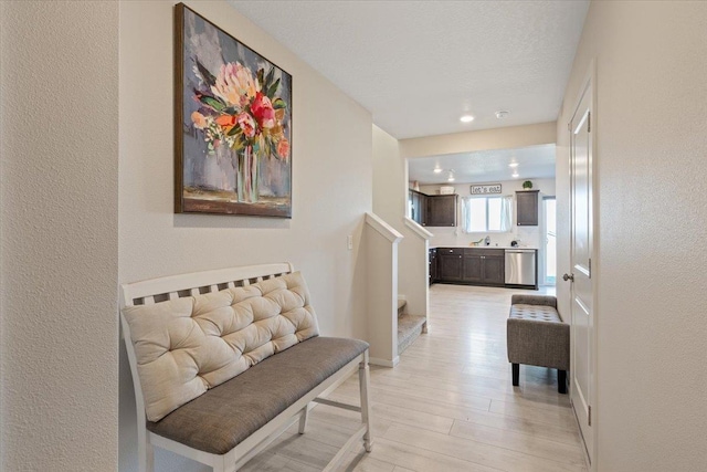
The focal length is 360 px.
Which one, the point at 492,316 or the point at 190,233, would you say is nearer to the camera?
the point at 190,233

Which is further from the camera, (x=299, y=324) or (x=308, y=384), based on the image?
(x=299, y=324)

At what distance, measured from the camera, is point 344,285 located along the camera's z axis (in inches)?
119

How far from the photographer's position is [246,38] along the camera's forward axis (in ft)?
6.59

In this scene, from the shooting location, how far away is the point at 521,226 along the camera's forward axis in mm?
8141

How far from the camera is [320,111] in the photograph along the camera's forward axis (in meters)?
2.72

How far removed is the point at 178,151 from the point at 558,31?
2.20 meters

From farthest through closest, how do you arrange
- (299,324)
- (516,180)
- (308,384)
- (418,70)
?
(516,180) → (418,70) → (299,324) → (308,384)

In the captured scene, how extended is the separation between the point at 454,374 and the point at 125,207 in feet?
9.07

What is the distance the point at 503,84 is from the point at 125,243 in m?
2.82

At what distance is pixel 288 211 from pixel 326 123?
35.2 inches

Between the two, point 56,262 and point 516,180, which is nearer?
point 56,262

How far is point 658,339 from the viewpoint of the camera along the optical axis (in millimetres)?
961

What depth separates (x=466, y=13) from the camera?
194 cm

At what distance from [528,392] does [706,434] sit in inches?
88.2

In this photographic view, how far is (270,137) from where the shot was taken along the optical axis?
2.12 metres

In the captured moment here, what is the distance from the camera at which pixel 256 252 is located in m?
2.07

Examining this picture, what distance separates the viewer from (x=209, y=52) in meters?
1.73

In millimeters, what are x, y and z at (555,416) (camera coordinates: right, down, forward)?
(1337, 1195, 2404)

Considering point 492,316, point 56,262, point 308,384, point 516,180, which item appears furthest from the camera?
point 516,180

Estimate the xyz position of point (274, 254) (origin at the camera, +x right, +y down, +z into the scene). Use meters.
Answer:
(-0.48, 0.11, 2.22)

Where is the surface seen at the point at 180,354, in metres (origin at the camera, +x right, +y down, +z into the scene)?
(-0.64, 0.44, 1.35)

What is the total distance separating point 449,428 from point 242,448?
153 cm
